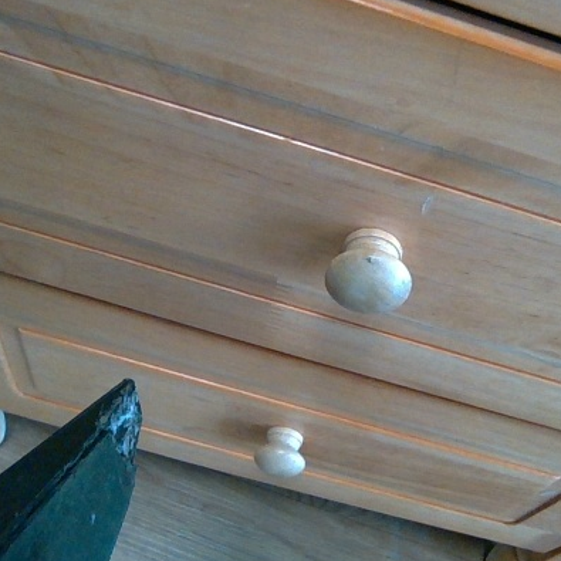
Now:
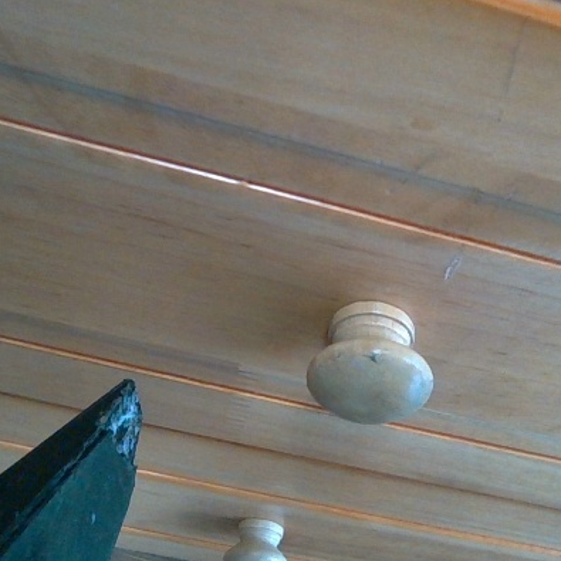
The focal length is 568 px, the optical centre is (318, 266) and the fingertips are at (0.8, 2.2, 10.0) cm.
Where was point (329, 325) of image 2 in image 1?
[342, 245]
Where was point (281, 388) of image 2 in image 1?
[307, 299]
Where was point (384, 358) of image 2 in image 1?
[376, 261]
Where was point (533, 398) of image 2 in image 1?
[491, 312]
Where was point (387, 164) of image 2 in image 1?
[381, 128]
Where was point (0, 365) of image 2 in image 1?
[102, 276]
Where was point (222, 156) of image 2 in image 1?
[275, 121]
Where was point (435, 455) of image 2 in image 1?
[422, 364]
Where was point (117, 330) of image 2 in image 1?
[192, 247]
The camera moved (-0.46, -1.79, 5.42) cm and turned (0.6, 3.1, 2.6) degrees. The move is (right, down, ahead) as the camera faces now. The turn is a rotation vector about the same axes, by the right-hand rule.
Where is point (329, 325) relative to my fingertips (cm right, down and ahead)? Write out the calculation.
Match in image 1: (342, 245)
Lens distortion: small
Without the rotation = (342, 245) rotated by (-0.6, -3.1, -2.6) degrees = (310, 251)
Parallax in y = 251 - 325 = -74 px
Pixels from centre = 251 - 266 = -15 px
Depth = (focal length · move down - pixels from centre · move ahead) / parallax = (568 · (-1.79) - (-15) · 5.42) / (-74) = (-1016.72 - (-81.3)) / (-74) = -935.42 / (-74) = 12.6 cm
Right of the camera = (x - centre x) · depth / focal length = (329 - 318) · 12.6 / 568 = 0.2 cm
Down from the camera = (y - centre y) · depth / focal length = (325 - 266) · 12.6 / 568 = 1.3 cm
Offset = (right, down, depth) - fingertips = (0.2, 1.3, 12.6) - (0.8, 2.2, 10.0) = (-0.6, -0.9, 2.6) cm
If I closed now, would that point be between the fingertips? no
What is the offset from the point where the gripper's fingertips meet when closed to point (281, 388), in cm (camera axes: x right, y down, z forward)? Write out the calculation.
Match in image 1: (307, 299)
Lens distortion: small
Without the rotation = (307, 299) rotated by (-0.6, -3.1, -2.6) degrees = (278, 306)
Parallax in y = 306 - 388 = -82 px
Pixels from centre = 306 - 266 = 40 px
Depth = (focal length · move down - pixels from centre · move ahead) / parallax = (568 · (-1.79) - 40 · 5.42) / (-82) = (-1016.72 - 216.8) / (-82) = -1233.52 / (-82) = 15.0 cm
Right of the camera = (x - centre x) · depth / focal length = (281 - 318) · 15.0 / 568 = -1.0 cm
Down from the camera = (y - centre y) · depth / focal length = (388 - 266) · 15.0 / 568 = 3.2 cm
Offset = (right, down, depth) - fingertips = (-1.0, 3.2, 15.0) - (0.8, 2.2, 10.0) = (-1.8, 1.0, 5.0) cm
If I closed now, would that point be between the fingertips? no
